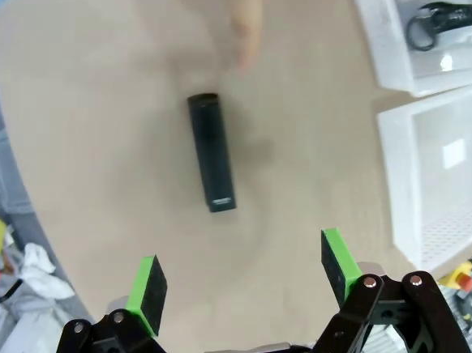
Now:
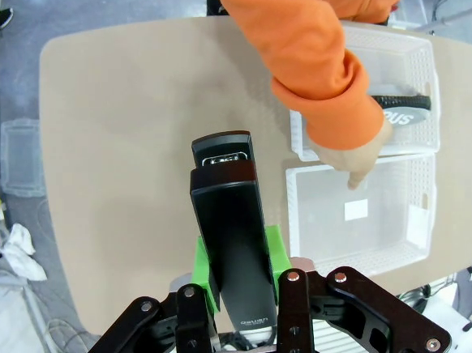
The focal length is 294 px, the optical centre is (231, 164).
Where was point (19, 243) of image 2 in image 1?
[36, 263]
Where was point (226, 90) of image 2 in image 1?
[278, 10]
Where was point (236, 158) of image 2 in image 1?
moved
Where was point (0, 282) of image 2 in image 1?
[28, 308]
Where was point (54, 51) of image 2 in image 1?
[6, 15]
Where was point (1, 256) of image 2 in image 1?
[21, 282]
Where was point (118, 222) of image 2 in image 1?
[153, 239]
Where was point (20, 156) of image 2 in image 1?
[15, 169]
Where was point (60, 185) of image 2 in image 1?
[54, 205]
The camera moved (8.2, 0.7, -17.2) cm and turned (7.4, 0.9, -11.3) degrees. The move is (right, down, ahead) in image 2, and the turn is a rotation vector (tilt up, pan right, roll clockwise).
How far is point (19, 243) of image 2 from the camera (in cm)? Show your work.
Same point in image 1: (36, 263)
Lens distortion: too large to triangulate
Estimated depth ~ 125.6 cm
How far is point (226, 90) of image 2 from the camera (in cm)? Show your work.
Same point in image 1: (278, 10)
Lens distortion: too large to triangulate
Estimated depth ~ 47.8 cm
